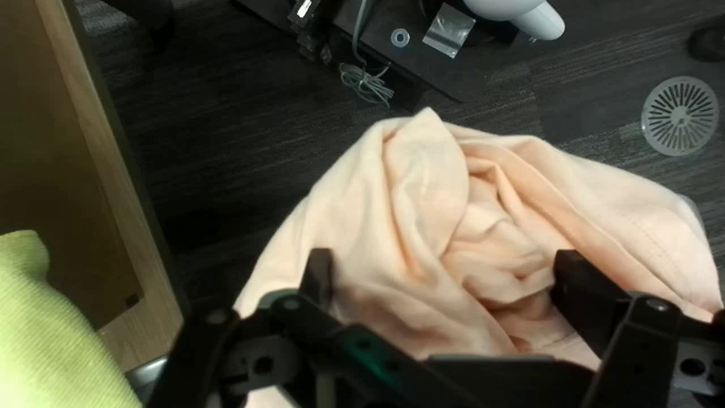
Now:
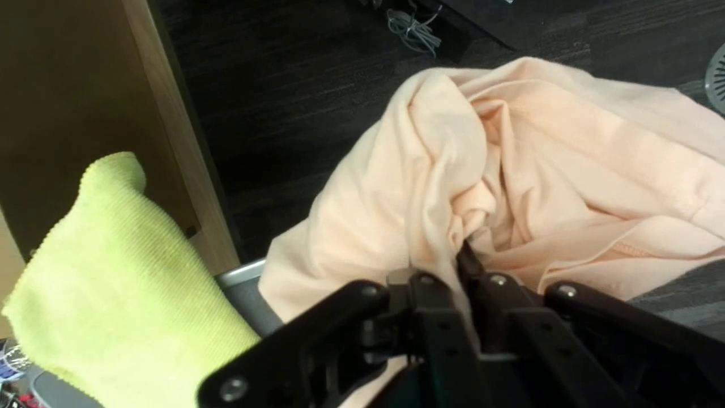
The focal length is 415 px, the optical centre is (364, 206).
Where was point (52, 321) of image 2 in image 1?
out of view
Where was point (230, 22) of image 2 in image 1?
[184, 77]
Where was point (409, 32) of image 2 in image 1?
[362, 84]
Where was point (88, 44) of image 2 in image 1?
[13, 105]
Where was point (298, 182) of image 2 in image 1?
[258, 235]
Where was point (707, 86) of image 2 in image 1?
[643, 128]
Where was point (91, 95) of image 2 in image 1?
[14, 159]
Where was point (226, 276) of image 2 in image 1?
[141, 372]
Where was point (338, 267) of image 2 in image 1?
hidden
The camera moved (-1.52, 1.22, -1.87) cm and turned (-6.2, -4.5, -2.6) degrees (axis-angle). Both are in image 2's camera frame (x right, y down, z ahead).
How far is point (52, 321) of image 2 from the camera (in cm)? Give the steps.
Same point in image 1: out of view, so can't triangulate
Depth by eye ≈ 20.9 cm
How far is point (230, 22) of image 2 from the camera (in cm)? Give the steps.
Same point in image 1: (184, 77)
Lens distortion: small
With the camera's turn undone = (184, 77) rotated by (6.2, 4.5, 2.6) degrees = (222, 23)
Shift in x = 222 − 230 = -8 px, too small to triangulate
Depth by eye ≈ 123.4 cm
